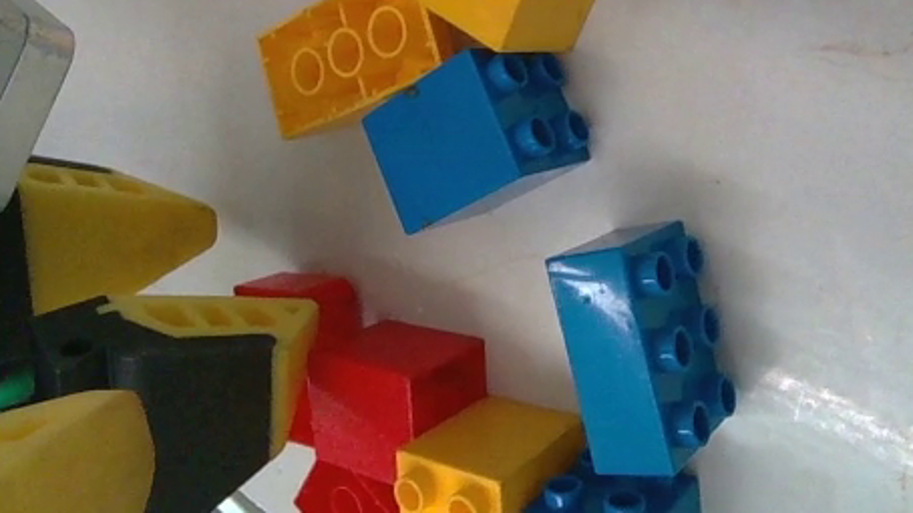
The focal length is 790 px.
Assuming the blue lego near <642, 332> stays put, should the yellow brick near <467, 473> be carried down or up in the picture to reach it?
Answer:
up
which direction does the yellow brick near <467, 473> need to be dragged to reach the blue lego near <642, 332>, right or left?
Answer:
right
